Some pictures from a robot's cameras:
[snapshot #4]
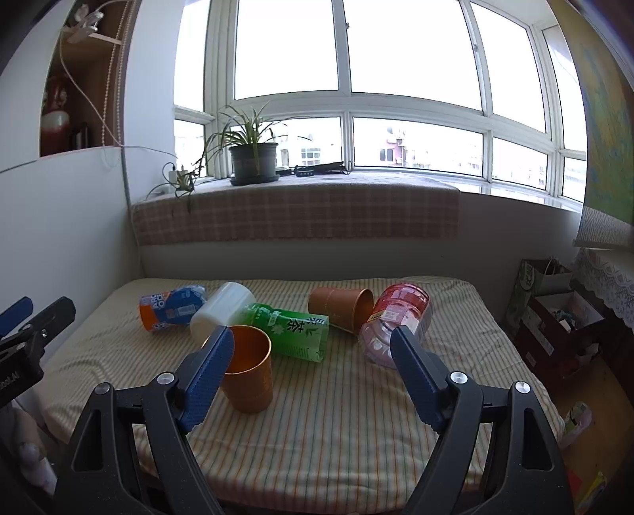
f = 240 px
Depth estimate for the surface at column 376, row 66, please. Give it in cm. 97.4 centimetres
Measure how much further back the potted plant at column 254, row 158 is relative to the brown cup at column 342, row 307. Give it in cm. 27.6 centimetres
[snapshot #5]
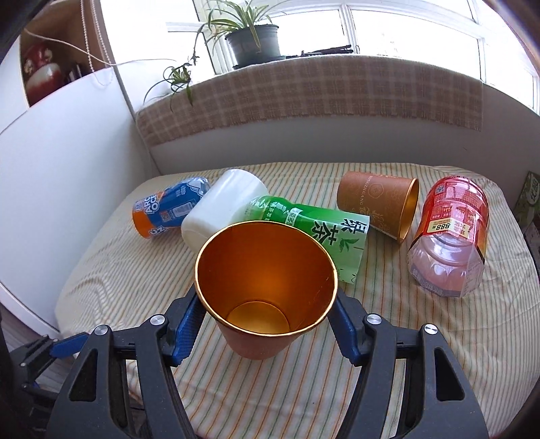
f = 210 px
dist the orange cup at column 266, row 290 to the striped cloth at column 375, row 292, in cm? 10.0 centimetres
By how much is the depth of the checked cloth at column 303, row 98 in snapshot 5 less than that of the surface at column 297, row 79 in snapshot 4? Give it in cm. 66.8 centimetres
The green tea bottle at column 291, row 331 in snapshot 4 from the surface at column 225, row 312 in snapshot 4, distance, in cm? 9.5 centimetres
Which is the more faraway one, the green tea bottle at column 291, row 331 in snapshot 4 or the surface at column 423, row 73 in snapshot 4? The surface at column 423, row 73 in snapshot 4
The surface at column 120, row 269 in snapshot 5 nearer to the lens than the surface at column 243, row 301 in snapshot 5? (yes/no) No
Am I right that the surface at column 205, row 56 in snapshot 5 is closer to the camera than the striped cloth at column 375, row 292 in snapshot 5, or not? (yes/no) No
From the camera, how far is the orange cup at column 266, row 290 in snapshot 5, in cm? 14.8 centimetres
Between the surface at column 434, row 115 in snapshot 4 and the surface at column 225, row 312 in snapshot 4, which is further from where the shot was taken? The surface at column 434, row 115 in snapshot 4
